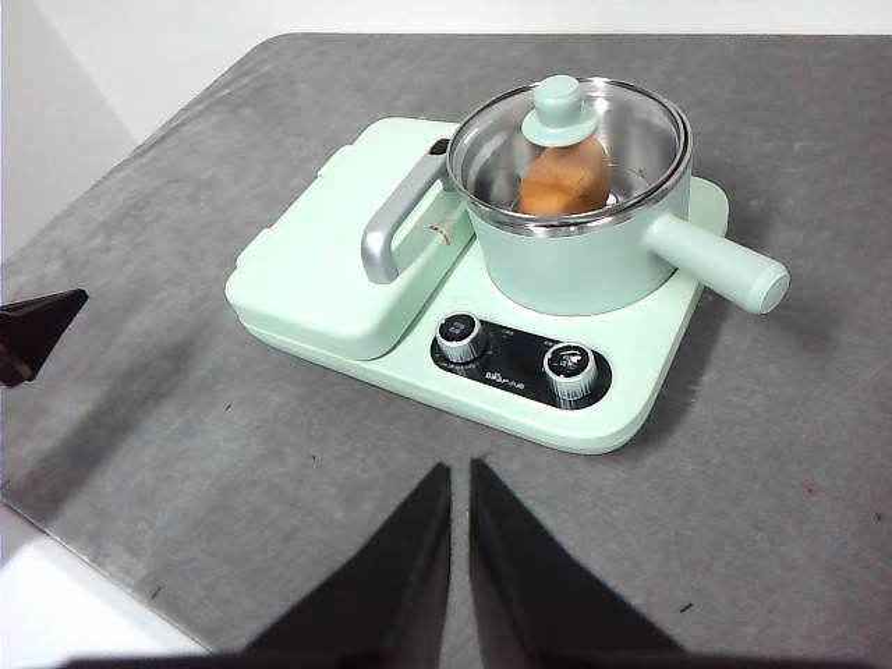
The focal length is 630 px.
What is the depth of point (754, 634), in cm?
34.8
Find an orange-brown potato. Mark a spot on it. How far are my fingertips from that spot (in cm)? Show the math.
Where the fingertips would meet: at (462, 483), depth ~ 12.3 cm
Orange-brown potato: at (567, 180), depth ~ 41.5 cm
Forward = object depth - fingertip depth = 41.5 - 12.3 = 29.2 cm
Right of the fingertips ~ 7.2 cm
Down from the fingertips ~ -13.0 cm
Straight-line distance = sqrt(forward**2 + right**2 + down**2) = sqrt(29.2**2 + 7.2**2 + (-13.0)**2) = 32.8 cm
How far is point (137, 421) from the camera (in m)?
0.575
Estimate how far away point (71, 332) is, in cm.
68.6
